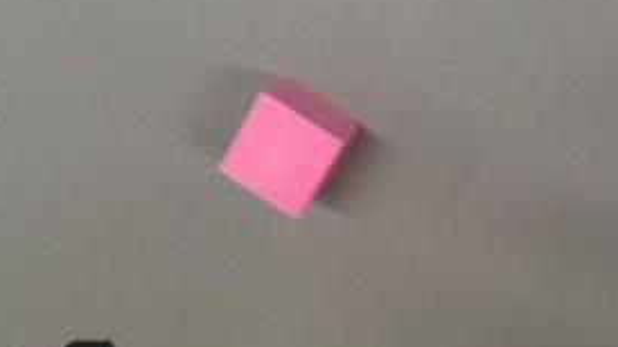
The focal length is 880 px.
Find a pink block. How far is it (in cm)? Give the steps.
Location: (283, 152)
Endpoints: (257, 193), (317, 98)
Size in the image = √((317 - 257)² + (193 - 98)²) = 112 px
Physical size ≈ 7.2 cm
Depth = focal length × physical size / size in the image = 880 × 7.2 / 112 = 56.6 cm
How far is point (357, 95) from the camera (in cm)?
59.2
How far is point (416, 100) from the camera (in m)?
0.588
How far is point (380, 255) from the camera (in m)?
0.606
